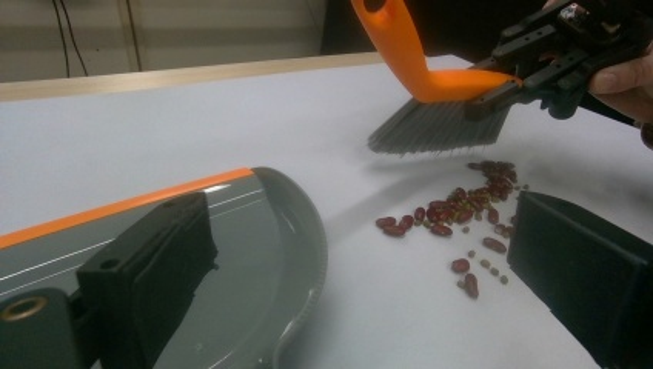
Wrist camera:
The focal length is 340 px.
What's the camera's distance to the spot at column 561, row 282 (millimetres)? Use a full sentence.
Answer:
The picture puts the spot at column 561, row 282 at a depth of 77 mm.
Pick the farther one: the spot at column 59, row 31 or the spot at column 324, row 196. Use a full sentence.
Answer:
Between the spot at column 59, row 31 and the spot at column 324, row 196, the object deeper in the scene is the spot at column 59, row 31.
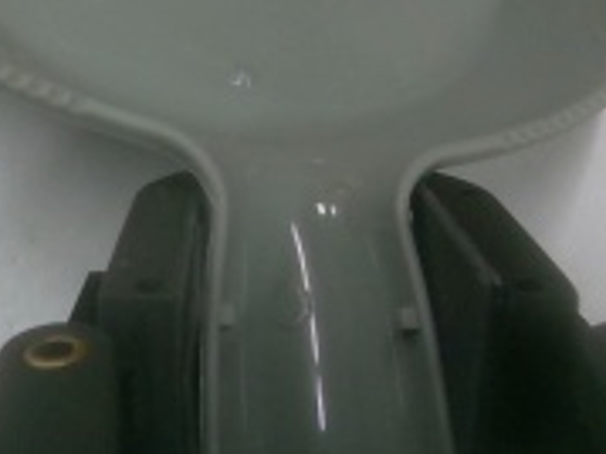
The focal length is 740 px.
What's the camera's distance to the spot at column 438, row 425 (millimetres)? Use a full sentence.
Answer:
The picture puts the spot at column 438, row 425 at a depth of 79 mm.
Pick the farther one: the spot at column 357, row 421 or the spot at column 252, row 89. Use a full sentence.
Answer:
Between the spot at column 357, row 421 and the spot at column 252, row 89, the object deeper in the scene is the spot at column 252, row 89.
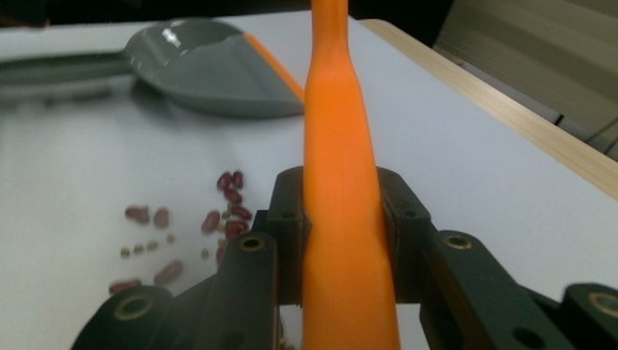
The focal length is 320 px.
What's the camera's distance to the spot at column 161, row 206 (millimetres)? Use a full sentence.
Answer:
The picture puts the spot at column 161, row 206 at a depth of 208 mm.
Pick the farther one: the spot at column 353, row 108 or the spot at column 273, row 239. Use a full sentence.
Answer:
Between the spot at column 353, row 108 and the spot at column 273, row 239, the object deeper in the scene is the spot at column 353, row 108.
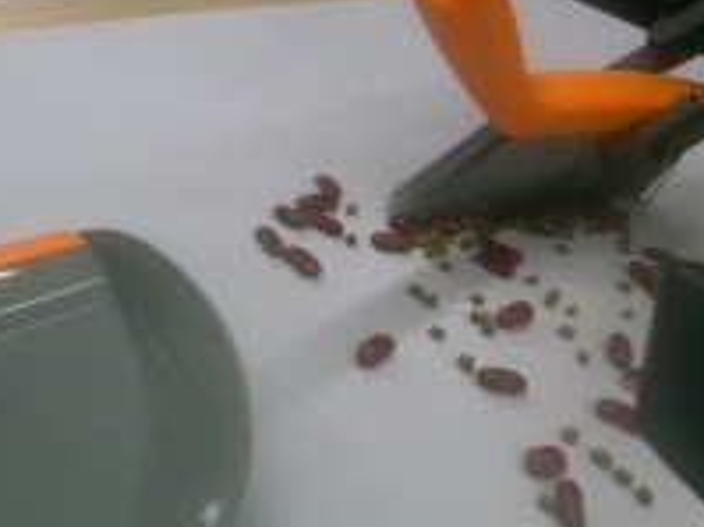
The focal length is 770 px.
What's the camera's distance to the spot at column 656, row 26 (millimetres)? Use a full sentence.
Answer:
The picture puts the spot at column 656, row 26 at a depth of 331 mm.
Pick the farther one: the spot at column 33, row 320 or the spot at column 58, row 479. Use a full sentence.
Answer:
Between the spot at column 33, row 320 and the spot at column 58, row 479, the object deeper in the scene is the spot at column 33, row 320.
